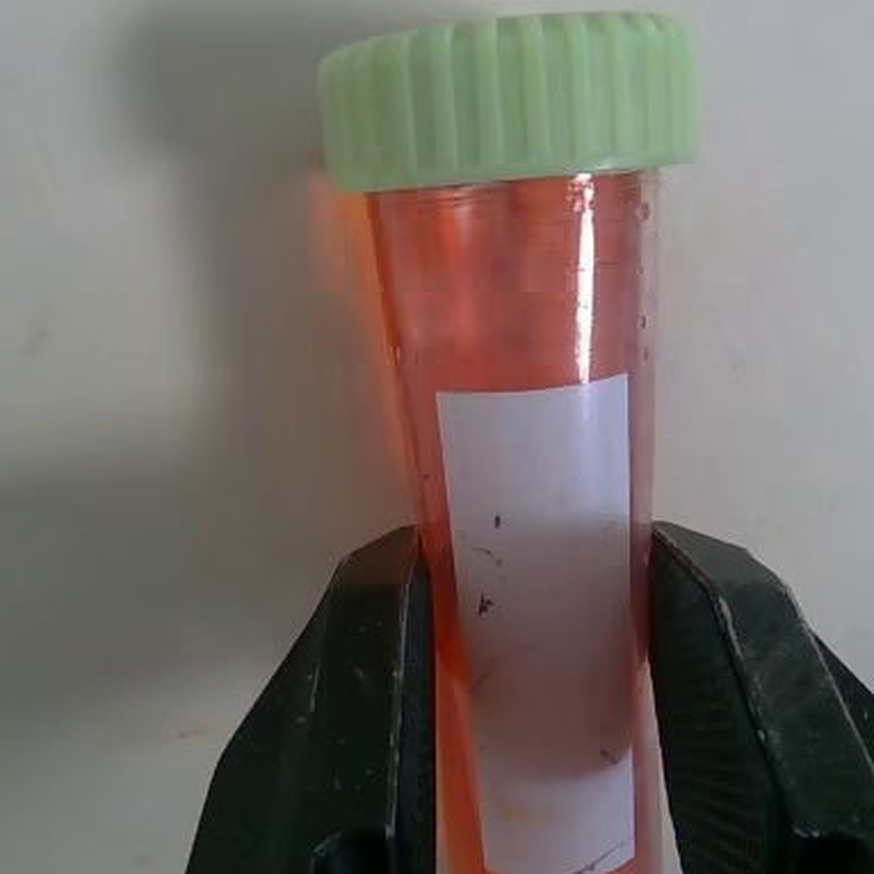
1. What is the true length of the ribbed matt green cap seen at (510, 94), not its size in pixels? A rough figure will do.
33 mm.
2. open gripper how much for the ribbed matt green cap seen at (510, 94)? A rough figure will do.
12 mm.
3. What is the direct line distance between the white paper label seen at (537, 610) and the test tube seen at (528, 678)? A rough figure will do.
8 mm.
